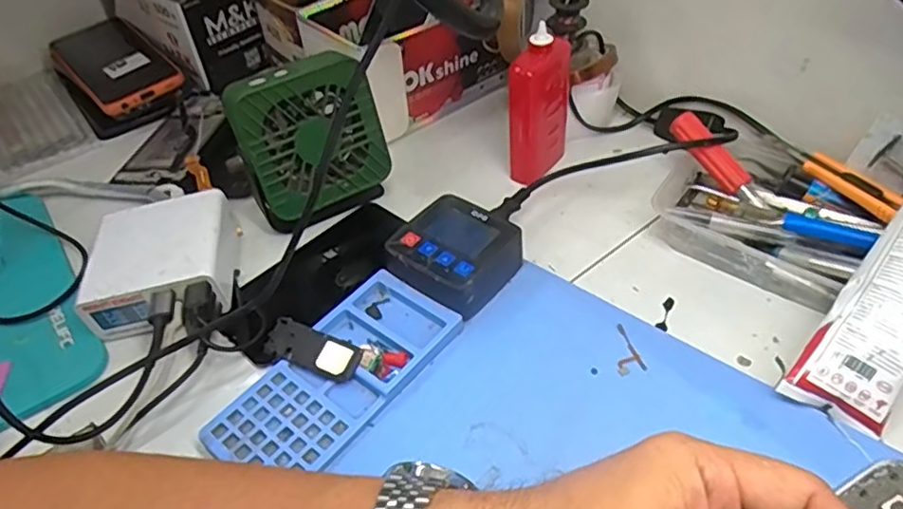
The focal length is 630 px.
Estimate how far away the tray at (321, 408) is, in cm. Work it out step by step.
Edges: (227, 460), (415, 290)
Actual size ≈ 14.7 cm
Size in pixels = √((415 - 227)² + (460 - 290)²) = 253 px
Depth = focal length × actual size / size in pixels = 630 × 14.7 / 253 = 36.6 cm
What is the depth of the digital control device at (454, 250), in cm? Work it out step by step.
Edges: (407, 222), (507, 283)
Actual size ≈ 7.7 cm
Size in pixels = √((507 - 407)² + (283 - 222)²) = 117 px
Depth = focal length × actual size / size in pixels = 630 × 7.7 / 117 = 41.5 cm
